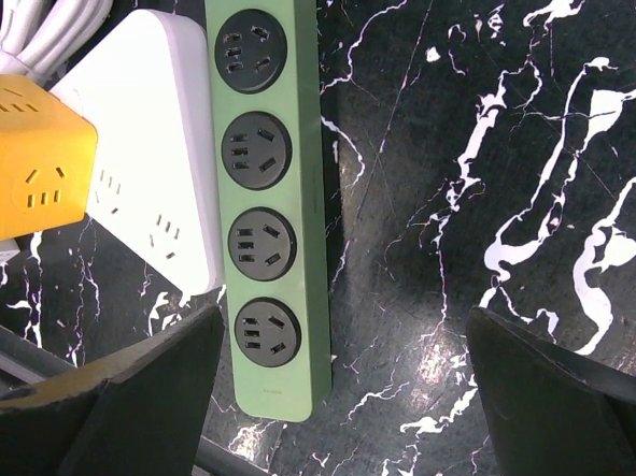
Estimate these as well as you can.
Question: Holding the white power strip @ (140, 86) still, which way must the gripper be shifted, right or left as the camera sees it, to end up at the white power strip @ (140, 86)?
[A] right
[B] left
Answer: [B] left

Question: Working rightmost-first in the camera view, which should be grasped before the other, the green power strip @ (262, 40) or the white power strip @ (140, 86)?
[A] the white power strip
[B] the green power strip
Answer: [B] the green power strip

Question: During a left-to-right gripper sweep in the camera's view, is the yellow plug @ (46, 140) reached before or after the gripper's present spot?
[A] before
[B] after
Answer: [A] before

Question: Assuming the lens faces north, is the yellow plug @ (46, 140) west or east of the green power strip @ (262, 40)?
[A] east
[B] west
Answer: [B] west

